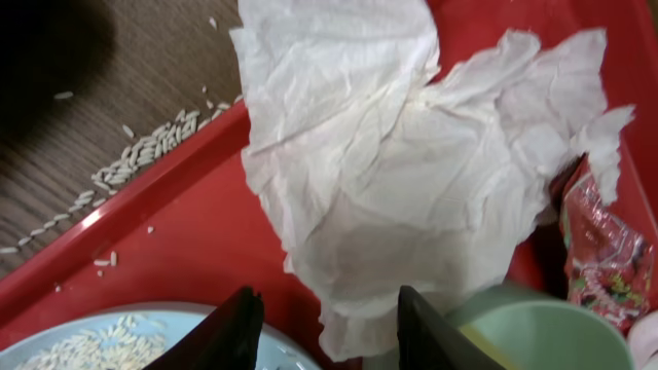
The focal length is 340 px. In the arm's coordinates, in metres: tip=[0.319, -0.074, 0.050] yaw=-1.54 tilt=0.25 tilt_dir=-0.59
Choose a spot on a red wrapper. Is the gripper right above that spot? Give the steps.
Red wrapper: pixel (609, 266)
Where the gripper would land: (320, 279)
Error right in the picture ≈ 0.147 m
Error up in the picture ≈ -0.022 m (measured parallel to the ground, though from here the point appears above the landing spot)
Picture right, in the arm's axes = (cos(yaw), sin(yaw)) = (cos(-1.54), sin(-1.54)) = (0.031, -1.000)
Picture up, in the arm's axes = (-sin(yaw), cos(yaw)) = (1.000, 0.031)
Move = error right · picture right + error up · picture up = 0.147 · (0.031, -1.000) + (-0.022) · (1.000, 0.031) = (-0.017, -0.148) m
Target = tip + move = (0.319, -0.074) + (-0.017, -0.148) = (0.302, -0.222) m
Length of the move = √((-0.017)² + (-0.148)²) = 0.149 m
Lined up (within 0.02 m)? 0.149 ≥ 0.02, so no
